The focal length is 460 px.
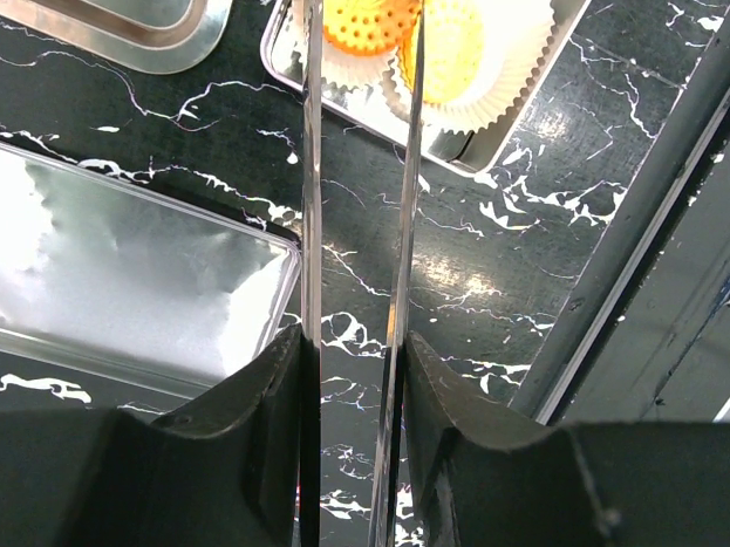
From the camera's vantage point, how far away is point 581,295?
302 mm

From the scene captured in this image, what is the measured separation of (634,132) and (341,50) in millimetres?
180

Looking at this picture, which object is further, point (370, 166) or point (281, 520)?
point (370, 166)

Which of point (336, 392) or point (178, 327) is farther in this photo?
point (336, 392)

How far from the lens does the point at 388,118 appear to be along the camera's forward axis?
237mm

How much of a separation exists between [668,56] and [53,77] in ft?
1.064

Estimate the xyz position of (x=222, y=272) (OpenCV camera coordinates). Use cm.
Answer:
(-8.4, -0.1, 26.7)

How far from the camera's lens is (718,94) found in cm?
26.5

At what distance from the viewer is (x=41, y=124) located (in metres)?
0.232

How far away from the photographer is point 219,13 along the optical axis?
0.700ft

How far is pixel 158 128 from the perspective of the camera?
0.781 ft

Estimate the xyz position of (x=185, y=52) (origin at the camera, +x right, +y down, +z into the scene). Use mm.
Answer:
(-86, -106, 218)

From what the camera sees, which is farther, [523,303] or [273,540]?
[523,303]

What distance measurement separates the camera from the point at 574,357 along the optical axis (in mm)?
320

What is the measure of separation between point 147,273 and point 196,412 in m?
0.209

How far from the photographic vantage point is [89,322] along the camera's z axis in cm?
27.1

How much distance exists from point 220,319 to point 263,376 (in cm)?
19.0

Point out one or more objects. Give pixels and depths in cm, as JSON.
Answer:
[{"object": "cup box", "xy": [456, 154], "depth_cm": 25.7}]
